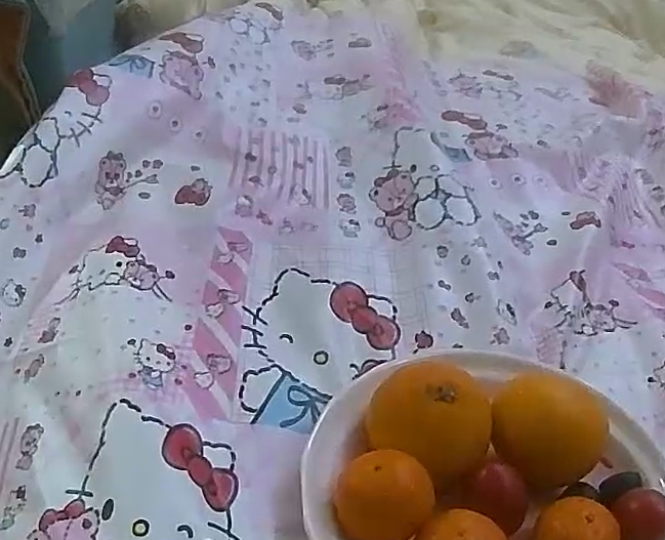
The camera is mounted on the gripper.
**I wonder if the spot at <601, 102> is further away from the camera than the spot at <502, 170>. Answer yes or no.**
Yes

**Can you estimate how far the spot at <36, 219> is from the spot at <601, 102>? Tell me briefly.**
0.661 metres

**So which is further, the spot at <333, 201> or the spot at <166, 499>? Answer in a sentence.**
The spot at <333, 201> is further.

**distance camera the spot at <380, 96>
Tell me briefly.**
Roughly 0.600 metres from the viewpoint.

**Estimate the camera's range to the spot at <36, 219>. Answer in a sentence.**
It's about 0.401 metres away.

